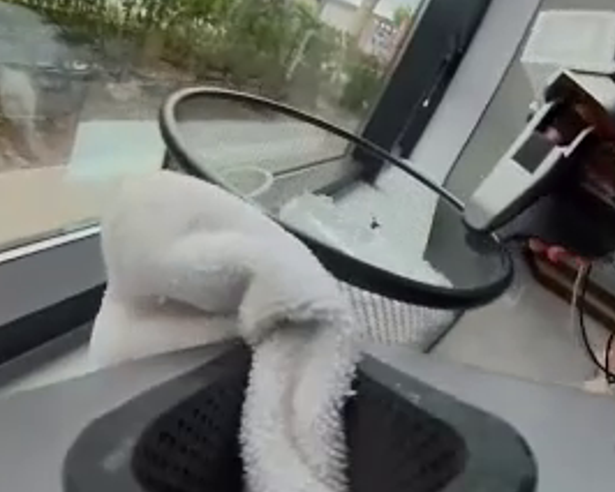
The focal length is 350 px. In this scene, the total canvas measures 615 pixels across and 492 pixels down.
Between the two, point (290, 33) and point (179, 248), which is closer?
point (179, 248)

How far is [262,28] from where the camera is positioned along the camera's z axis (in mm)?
541

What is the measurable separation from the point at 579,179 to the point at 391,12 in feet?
2.677

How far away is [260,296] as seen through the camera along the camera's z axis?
10.3 cm

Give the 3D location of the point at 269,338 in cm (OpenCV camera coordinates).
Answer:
(-1.1, 2.7, 10.3)

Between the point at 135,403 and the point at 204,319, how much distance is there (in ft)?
0.126

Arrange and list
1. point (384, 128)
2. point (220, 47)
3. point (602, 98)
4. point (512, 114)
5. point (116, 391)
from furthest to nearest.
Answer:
1. point (512, 114)
2. point (384, 128)
3. point (220, 47)
4. point (602, 98)
5. point (116, 391)

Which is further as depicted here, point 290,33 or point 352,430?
point 290,33

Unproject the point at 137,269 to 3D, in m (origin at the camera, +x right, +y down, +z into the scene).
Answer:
(-0.055, 0.009, 0.107)

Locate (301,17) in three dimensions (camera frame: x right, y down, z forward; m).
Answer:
(-0.007, -0.447, 0.589)

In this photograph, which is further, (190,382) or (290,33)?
(290,33)

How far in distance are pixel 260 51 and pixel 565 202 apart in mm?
558

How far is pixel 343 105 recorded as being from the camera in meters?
0.890

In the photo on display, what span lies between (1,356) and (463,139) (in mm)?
1966

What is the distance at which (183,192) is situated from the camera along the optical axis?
10.7cm

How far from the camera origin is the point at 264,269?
10.3 centimetres

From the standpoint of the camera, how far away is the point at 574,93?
0.606 feet

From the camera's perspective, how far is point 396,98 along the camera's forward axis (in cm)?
99.6

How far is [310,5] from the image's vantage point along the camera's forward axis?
1.914 ft

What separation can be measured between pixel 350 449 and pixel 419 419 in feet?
0.100

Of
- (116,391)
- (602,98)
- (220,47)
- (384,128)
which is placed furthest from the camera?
(384,128)

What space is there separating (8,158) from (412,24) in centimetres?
103.8

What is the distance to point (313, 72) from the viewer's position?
0.719 meters
